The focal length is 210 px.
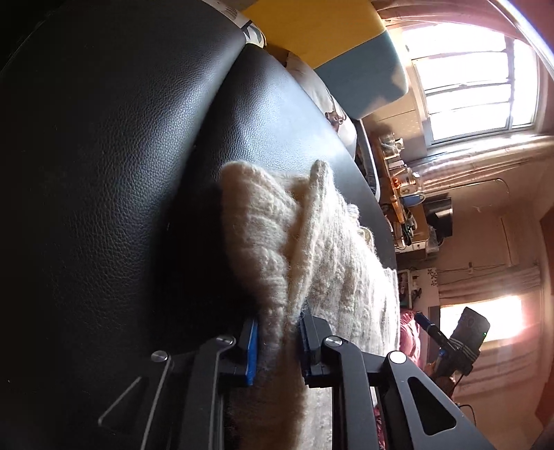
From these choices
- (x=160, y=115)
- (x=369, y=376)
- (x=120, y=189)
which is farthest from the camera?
(x=160, y=115)

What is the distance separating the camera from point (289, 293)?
0.347 feet

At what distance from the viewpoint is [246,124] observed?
0.563 feet

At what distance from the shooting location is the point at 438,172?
50.99 inches

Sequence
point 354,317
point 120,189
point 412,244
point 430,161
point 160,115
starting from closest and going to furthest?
point 120,189, point 160,115, point 354,317, point 430,161, point 412,244

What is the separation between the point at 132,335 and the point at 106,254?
1.63 inches

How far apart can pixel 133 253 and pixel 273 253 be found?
0.237 feet

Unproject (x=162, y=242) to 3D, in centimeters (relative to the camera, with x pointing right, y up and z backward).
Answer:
(-6.1, 0.0, -10.4)

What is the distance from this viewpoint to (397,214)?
51.93 inches

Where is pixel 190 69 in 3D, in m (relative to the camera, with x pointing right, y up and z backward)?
(-0.074, 0.151, -0.129)

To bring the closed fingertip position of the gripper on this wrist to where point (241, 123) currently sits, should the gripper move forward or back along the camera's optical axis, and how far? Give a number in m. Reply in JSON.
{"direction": "forward", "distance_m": 0.036}

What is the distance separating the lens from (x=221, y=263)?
13.3 centimetres

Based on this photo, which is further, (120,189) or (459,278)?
(459,278)

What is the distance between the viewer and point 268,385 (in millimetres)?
86

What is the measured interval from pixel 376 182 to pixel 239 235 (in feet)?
2.80

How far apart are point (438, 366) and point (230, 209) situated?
1.496 ft

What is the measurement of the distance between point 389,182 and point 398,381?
4.261 ft

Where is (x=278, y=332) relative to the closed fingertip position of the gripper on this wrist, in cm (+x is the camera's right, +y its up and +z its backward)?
(0.1, -0.7, 3.7)

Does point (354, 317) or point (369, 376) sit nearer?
point (369, 376)

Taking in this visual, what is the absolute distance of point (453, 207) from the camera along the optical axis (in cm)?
202.6

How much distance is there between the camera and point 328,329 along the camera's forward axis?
93 millimetres

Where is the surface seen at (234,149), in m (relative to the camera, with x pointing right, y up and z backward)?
(-0.033, 0.074, -0.157)

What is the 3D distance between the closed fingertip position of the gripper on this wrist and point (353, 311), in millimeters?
64

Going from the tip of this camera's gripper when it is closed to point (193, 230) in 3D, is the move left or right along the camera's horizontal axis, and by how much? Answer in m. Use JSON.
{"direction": "left", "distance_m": 0.049}

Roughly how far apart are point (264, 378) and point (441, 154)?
200.2cm

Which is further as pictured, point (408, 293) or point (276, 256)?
point (408, 293)

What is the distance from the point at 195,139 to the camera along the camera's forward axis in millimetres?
132
